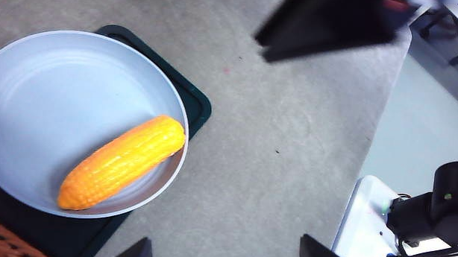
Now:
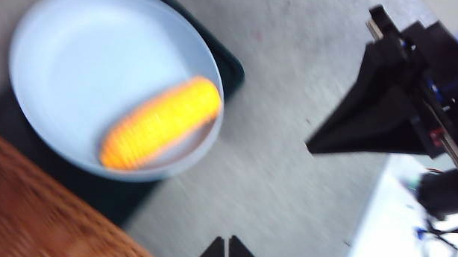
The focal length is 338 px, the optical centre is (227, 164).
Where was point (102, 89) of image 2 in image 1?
[64, 129]
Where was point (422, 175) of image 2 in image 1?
[392, 200]
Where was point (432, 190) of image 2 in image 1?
[401, 215]
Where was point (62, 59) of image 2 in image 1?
[23, 100]
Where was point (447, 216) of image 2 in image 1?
[417, 241]
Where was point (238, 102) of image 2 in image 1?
[205, 135]
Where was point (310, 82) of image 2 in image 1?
[278, 113]
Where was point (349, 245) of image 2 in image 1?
out of view
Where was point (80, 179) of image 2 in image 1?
[39, 221]
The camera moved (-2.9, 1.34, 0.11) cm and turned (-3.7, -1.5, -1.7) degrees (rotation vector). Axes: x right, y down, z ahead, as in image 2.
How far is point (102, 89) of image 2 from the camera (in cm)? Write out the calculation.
Match in image 1: (64, 129)
Lens distortion: small
Corrected for the turn = (64, 129) rotated by (3.7, 1.5, 1.7) degrees = (75, 103)
Parallax in x = 75 - 102 = -27 px
Pixels from centre = 75 - 227 = -152 px
Depth = (focal length * move right - pixels from centre * move ahead) / parallax = (338 * (-2.9) - (-152) * 0.11) / (-27) = (-980.2 - (-16.72)) / (-27) = -963.48 / (-27) = 35.7 cm
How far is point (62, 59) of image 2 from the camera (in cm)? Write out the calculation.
Match in image 1: (23, 100)
Lens distortion: small
Corrected for the turn = (23, 100) rotated by (3.7, 1.5, 1.7) degrees = (34, 72)
Parallax in x = 34 - 62 = -28 px
Pixels from centre = 34 - 227 = -193 px
Depth = (focal length * move right - pixels from centre * move ahead) / parallax = (338 * (-2.9) - (-193) * 0.11) / (-28) = (-980.2 - (-21.23)) / (-28) = -958.97 / (-28) = 34.2 cm
